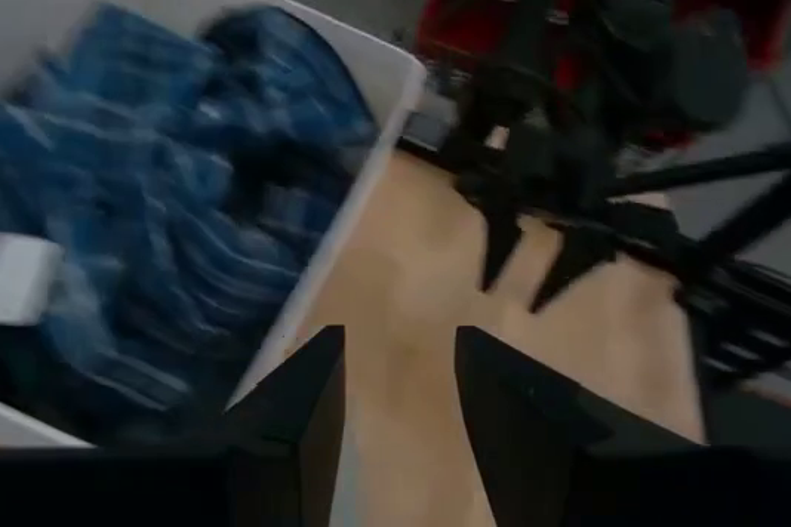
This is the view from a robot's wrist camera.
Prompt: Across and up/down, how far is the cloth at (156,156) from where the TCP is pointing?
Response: 0.141 metres to the left; 0.016 metres up

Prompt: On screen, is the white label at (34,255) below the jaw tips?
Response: no

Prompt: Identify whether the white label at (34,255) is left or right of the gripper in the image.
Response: left

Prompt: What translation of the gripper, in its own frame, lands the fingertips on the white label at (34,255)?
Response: 0.197 metres to the left; 0.032 metres down; 0.161 metres forward

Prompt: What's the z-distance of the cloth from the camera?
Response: about 0.307 metres

